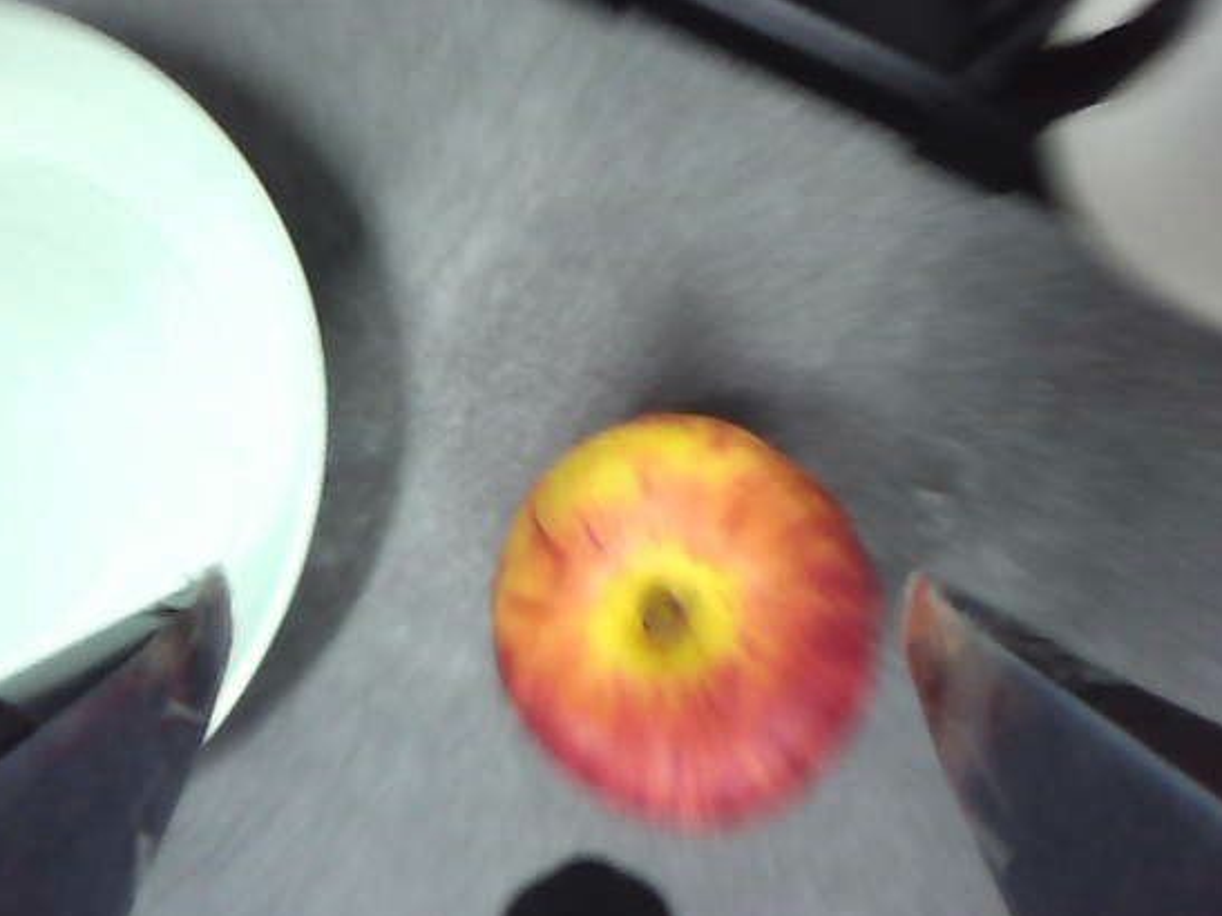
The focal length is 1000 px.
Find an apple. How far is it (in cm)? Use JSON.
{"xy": [684, 588], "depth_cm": 16.6}
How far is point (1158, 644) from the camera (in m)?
0.222
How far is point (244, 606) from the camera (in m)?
0.211
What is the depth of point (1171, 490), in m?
0.227
